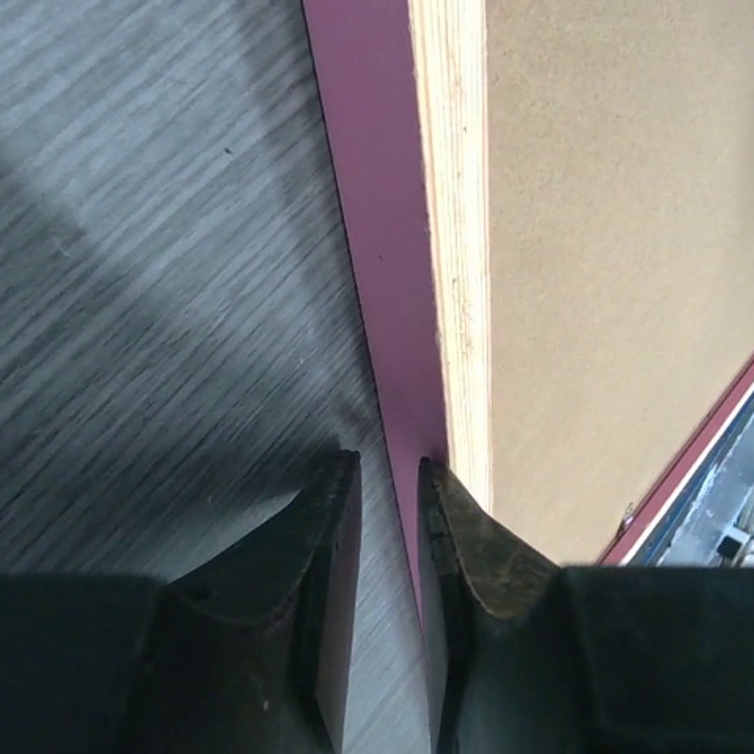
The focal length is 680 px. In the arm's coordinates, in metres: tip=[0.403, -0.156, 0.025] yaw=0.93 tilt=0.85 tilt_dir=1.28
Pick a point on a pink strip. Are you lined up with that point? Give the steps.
Pink strip: at (654, 506)
Where the gripper would land, going straight down: (360, 446)
Gap right in the picture ≈ 0.220 m
Gap up in the picture ≈ -0.176 m
Picture right, in the arm's axes = (cos(yaw), sin(yaw)) = (cos(0.93), sin(0.93)) = (0.598, 0.802)
Picture up, in the arm's axes = (-sin(yaw), cos(yaw)) = (-0.802, 0.598)
Move = gap right * picture right + gap up * picture up = 0.220 * (0.598, 0.802) + (-0.176) * (-0.802, 0.598) = (0.273, 0.071) m
Target = tip + move = (0.403, -0.156) + (0.273, 0.071) = (0.676, -0.085) m
Distance to move = sqrt(0.273^2 + 0.071^2) = 0.282 m
Lined up (within 0.02 m)? 0.282 >= 0.02, so no
